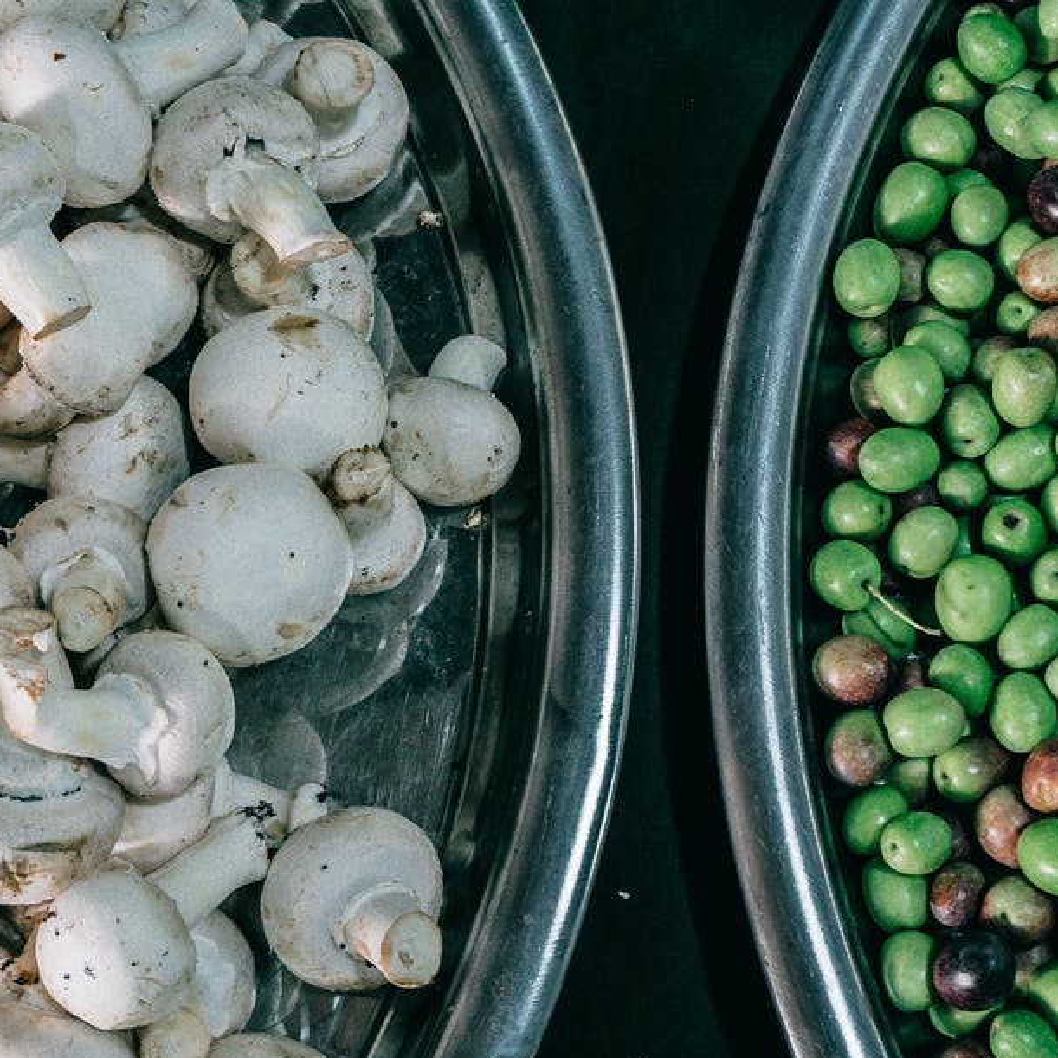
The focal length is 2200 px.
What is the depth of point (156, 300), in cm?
56.5
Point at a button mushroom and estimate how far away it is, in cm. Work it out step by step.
Pixel: (144, 927)
Opposite edges: (54, 1001), (269, 814)
Apparent size = √((269 − 54)² + (1001 − 814)²) = 285 px
Physical size ≈ 6.7 cm
Depth = focal length × physical size ÷ apparent size = 2200 × 6.7 ÷ 285 = 51.7 cm
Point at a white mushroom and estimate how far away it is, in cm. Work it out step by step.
Pixel: (11, 797)
Opposite edges: (6, 903), (23, 608)
Apparent size = √((23 − 6)² + (903 − 608)²) = 295 px
Physical size ≈ 7.0 cm
Depth = focal length × physical size ÷ apparent size = 2200 × 7.0 ÷ 295 = 52.2 cm
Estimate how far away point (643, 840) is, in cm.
69.4
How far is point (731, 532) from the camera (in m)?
0.632
